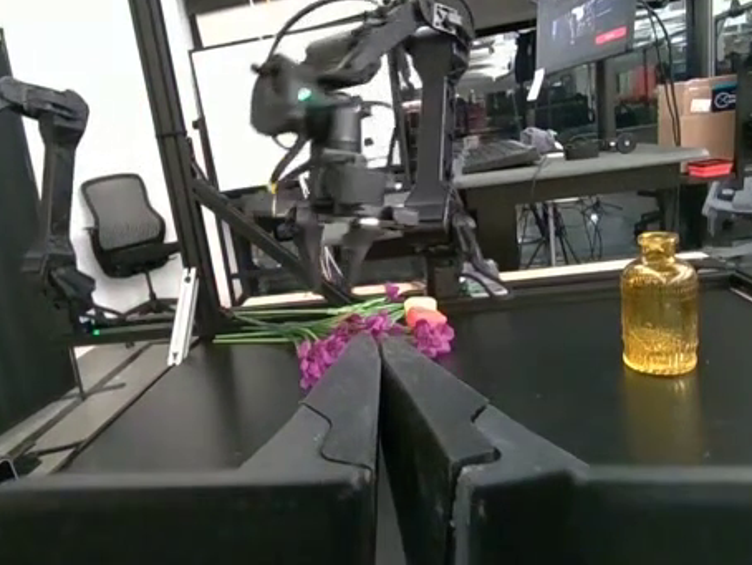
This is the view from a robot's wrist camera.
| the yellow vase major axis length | 13.6 centimeters. |
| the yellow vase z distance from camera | 49.6 centimeters. |
